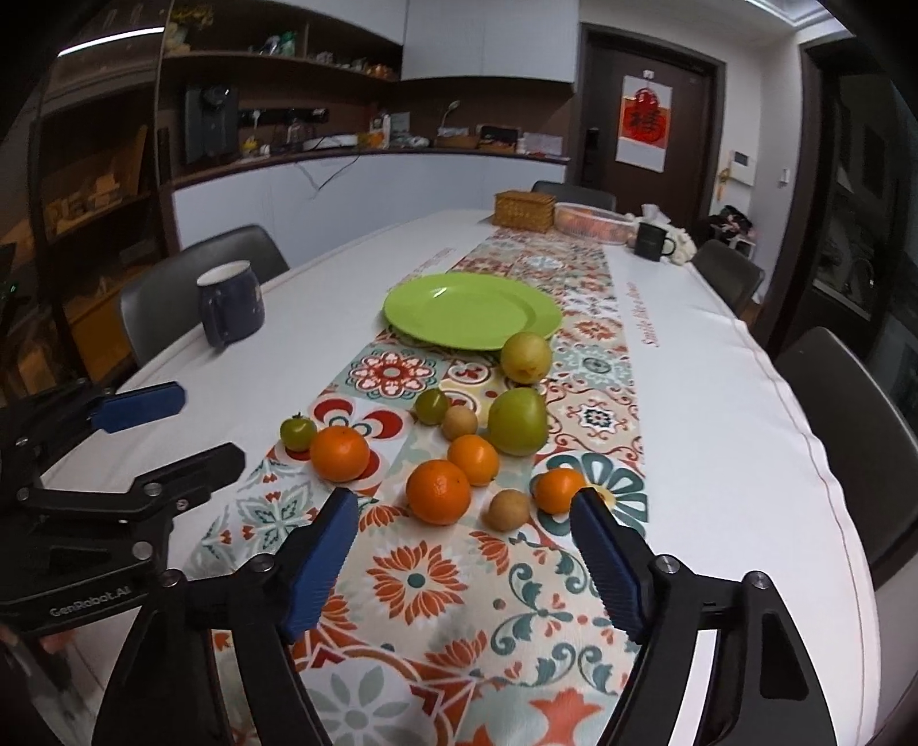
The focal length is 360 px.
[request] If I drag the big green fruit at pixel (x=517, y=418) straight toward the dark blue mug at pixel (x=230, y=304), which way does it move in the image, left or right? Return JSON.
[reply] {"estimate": "left"}
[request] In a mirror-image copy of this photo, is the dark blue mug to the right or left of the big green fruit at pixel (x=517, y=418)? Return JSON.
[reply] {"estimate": "right"}
